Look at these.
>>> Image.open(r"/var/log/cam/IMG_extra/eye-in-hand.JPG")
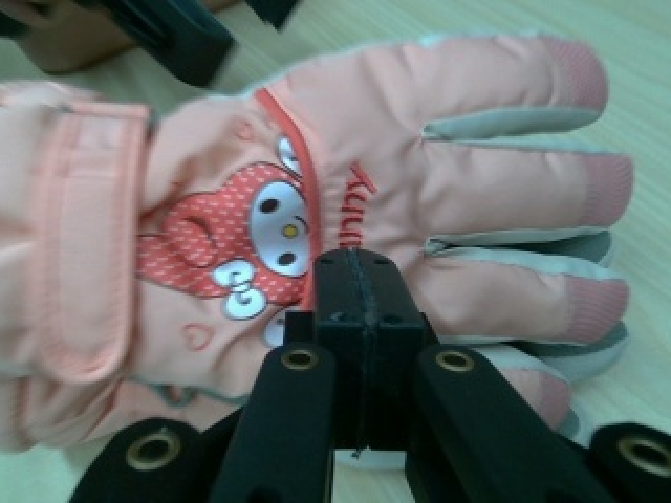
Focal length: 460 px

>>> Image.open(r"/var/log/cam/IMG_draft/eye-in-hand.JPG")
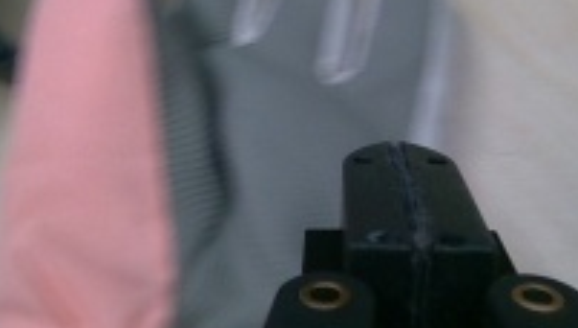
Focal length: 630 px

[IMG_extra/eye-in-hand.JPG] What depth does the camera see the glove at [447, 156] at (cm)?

About 13.2cm.

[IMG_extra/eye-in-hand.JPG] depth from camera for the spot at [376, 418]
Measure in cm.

It's 8.0cm away.

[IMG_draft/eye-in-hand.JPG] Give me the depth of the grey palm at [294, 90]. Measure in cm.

Estimated at 15.8cm.

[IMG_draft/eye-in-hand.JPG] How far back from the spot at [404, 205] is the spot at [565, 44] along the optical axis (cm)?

9.4cm more distance.

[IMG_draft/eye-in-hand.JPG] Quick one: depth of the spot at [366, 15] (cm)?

About 17.2cm.

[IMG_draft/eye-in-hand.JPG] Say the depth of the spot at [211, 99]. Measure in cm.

Estimated at 15.8cm.

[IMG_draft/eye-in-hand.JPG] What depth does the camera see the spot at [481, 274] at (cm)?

That's 7.7cm.

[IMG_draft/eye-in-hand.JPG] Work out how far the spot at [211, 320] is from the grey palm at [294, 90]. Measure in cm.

roughly 6.2cm

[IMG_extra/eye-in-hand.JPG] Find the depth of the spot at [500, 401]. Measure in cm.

I'd say 6.1cm.

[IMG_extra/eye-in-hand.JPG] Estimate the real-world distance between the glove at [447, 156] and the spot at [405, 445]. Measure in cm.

Around 8.3cm, point to point.

